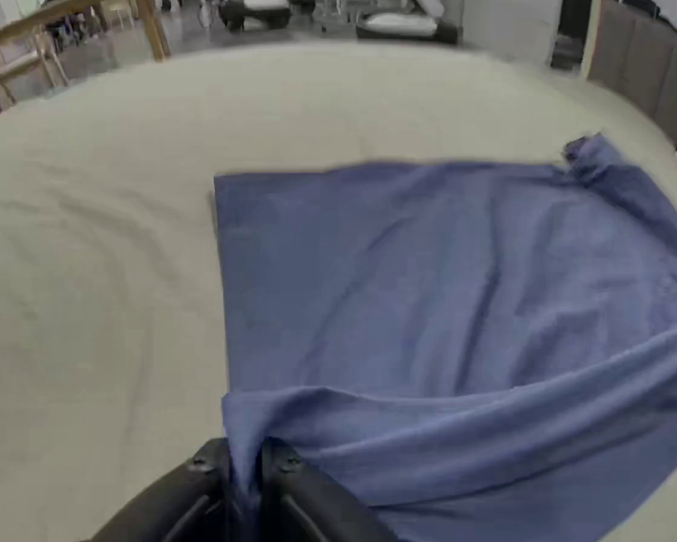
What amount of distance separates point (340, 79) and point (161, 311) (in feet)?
1.674

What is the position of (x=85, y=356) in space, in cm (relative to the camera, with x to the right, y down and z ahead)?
(-16.1, 5.6, 17.6)

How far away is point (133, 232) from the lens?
0.842 feet

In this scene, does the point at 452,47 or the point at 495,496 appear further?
the point at 452,47

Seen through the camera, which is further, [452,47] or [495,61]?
[452,47]

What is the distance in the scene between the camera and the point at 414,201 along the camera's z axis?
11.72 inches

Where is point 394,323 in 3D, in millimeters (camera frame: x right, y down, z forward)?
(36, 32, 213)

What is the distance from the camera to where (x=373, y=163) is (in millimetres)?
331

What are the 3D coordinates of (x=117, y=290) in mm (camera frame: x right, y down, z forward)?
(-160, 13, 214)

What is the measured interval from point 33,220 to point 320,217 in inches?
12.03

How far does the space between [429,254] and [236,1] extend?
11.734ft

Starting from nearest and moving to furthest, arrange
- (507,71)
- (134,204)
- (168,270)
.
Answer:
(168,270), (134,204), (507,71)

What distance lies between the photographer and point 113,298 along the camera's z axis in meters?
0.208

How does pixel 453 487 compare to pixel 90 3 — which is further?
pixel 90 3

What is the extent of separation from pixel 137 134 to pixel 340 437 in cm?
45.4

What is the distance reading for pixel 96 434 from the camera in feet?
0.475

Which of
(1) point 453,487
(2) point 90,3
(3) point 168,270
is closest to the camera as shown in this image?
(1) point 453,487

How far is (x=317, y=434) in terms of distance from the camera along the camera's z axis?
0.120 meters

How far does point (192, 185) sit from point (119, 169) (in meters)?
0.115

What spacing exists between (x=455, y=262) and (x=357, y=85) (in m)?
0.407

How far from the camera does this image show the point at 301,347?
195mm

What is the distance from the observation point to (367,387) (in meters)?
0.184

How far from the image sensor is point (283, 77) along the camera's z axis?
1.792 feet
